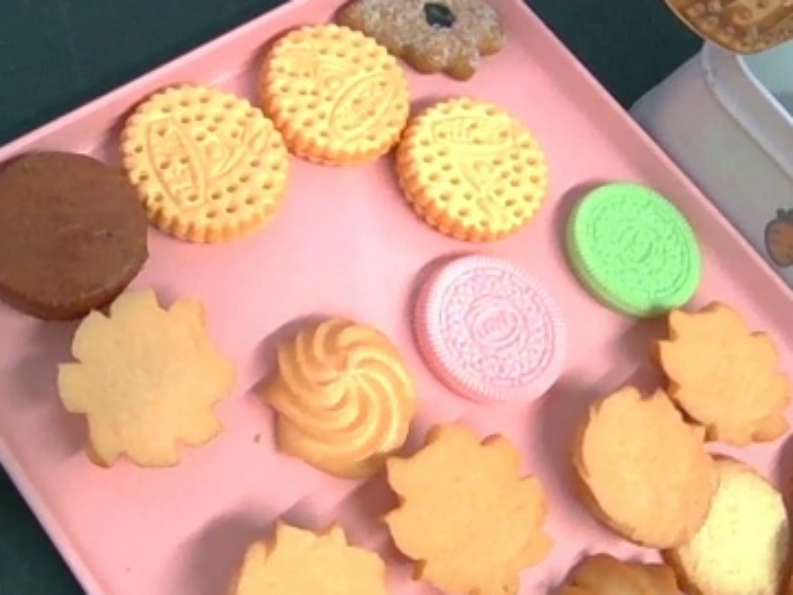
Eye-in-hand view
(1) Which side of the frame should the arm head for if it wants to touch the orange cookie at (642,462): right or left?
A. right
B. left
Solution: A
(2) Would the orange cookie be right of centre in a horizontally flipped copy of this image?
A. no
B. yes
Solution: A
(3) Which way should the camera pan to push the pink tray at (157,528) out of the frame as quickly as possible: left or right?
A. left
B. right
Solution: B
